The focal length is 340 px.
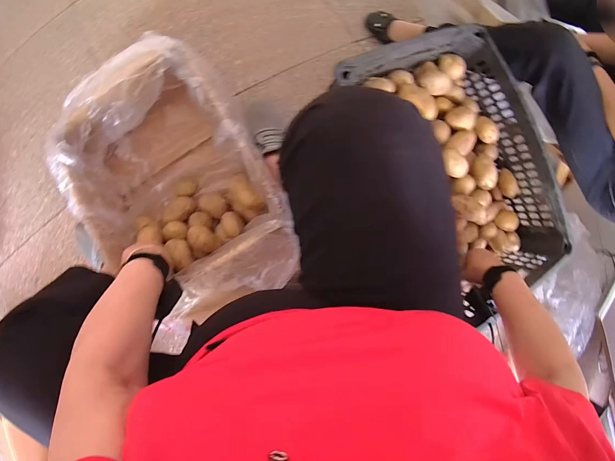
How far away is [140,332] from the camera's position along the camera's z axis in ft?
1.076

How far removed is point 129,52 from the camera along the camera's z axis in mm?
469

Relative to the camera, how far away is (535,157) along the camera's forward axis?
0.534 m

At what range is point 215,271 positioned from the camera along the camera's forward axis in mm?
510

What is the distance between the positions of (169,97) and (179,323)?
1.548 feet

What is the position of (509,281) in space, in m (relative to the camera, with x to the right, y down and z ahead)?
(0.306, 0.071, 0.432)

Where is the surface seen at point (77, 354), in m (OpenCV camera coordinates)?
(-0.225, 0.122, 0.256)

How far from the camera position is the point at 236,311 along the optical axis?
1.153ft

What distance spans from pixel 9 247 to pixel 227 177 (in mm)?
651

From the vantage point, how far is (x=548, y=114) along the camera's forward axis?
53.9cm

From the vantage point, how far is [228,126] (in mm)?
516

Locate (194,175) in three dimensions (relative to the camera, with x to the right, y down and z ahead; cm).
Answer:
(-23.8, -12.0, 67.9)

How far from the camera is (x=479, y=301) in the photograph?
1.694 feet

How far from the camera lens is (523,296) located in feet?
1.293
